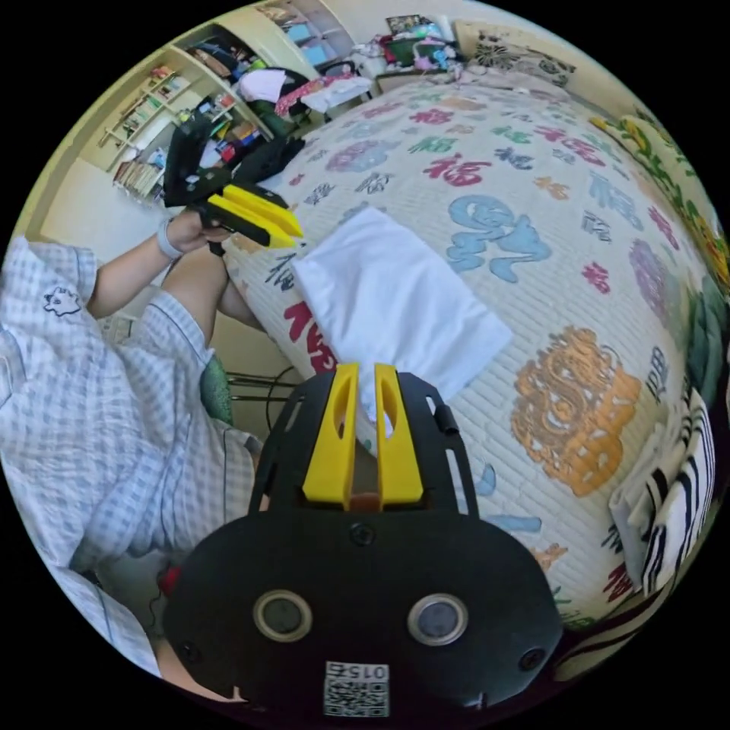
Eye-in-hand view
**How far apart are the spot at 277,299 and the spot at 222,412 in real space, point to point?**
21.6cm

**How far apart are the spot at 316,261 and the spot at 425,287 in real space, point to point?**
15.4cm

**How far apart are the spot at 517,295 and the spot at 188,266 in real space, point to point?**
60.4cm

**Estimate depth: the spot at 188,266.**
35.0cm

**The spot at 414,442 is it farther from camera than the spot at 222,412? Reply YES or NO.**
NO

